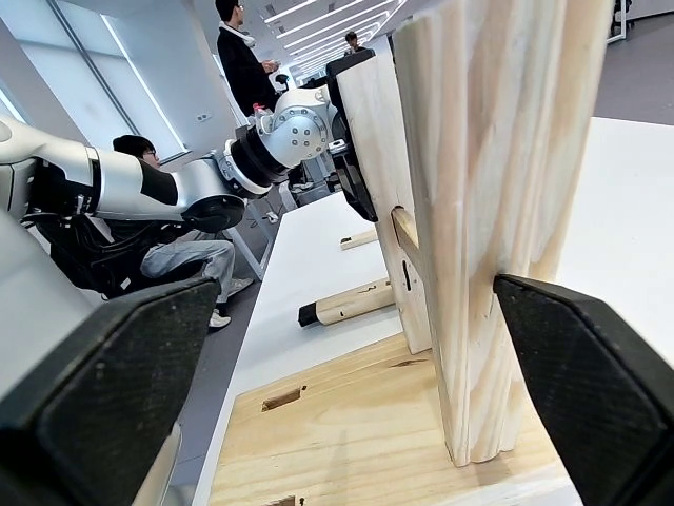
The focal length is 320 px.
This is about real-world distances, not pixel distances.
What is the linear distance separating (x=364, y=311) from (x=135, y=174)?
28.0 cm

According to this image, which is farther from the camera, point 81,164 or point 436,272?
point 81,164

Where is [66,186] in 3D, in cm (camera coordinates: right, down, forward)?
(-25.2, -7.3, 28.4)

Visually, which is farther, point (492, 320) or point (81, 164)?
point (81, 164)

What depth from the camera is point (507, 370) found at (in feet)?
0.458

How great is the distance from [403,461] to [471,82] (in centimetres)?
22.8

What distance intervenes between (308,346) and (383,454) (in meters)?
0.177

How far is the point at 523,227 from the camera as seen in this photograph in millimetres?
101

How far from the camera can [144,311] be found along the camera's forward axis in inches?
2.57

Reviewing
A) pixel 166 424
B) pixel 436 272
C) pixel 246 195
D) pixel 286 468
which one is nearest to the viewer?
pixel 166 424

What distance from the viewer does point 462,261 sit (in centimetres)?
9.9

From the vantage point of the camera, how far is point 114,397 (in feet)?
0.191

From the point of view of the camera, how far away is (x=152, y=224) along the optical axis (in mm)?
358

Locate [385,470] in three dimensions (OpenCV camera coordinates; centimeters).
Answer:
(2.5, 13.9, 22.0)

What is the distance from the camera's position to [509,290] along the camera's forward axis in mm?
87

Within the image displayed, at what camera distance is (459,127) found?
0.278 feet

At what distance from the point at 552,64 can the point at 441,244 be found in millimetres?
51

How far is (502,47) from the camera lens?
0.249 ft

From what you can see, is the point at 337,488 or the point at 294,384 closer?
the point at 337,488

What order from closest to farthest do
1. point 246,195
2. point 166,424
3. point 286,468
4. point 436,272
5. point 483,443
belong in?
point 166,424 → point 436,272 → point 483,443 → point 286,468 → point 246,195

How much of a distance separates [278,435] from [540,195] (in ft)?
0.906

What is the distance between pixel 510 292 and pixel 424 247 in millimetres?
29

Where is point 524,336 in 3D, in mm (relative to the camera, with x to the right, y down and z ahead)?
(46, 18, 84)
